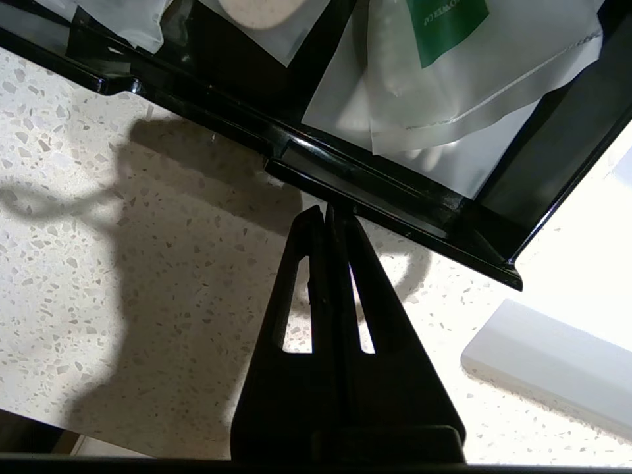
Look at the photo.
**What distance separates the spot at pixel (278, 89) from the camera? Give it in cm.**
The camera is separated from the spot at pixel (278, 89) by 15.7 cm.

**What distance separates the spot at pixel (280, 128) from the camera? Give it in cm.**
The camera is separated from the spot at pixel (280, 128) by 16.0 cm.

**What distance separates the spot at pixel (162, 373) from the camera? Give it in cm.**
The camera is separated from the spot at pixel (162, 373) by 21.3 cm.

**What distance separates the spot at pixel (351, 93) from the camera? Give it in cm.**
The camera is separated from the spot at pixel (351, 93) by 15.8 cm.

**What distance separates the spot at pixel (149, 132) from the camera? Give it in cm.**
The camera is separated from the spot at pixel (149, 132) by 16.3 cm.

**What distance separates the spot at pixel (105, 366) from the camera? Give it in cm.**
The camera is separated from the spot at pixel (105, 366) by 20.9 cm.

